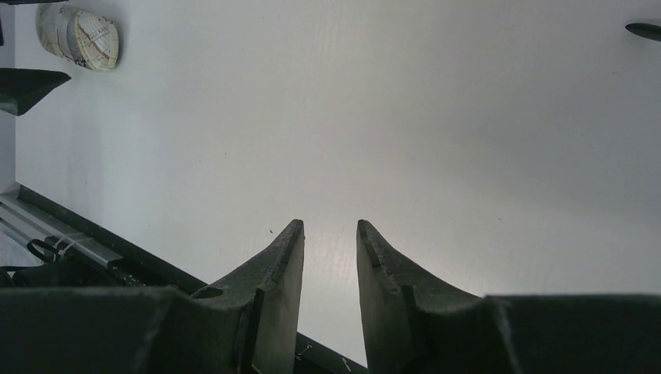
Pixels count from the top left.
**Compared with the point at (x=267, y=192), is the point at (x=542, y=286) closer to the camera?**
yes

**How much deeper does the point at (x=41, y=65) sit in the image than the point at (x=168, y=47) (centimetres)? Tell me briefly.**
Around 14.3 cm deeper.

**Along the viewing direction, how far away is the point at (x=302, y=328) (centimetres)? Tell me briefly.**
Looks like 28.3 cm.

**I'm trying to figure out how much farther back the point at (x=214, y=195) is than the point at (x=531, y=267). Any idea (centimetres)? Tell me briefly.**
Something like 12.9 cm.

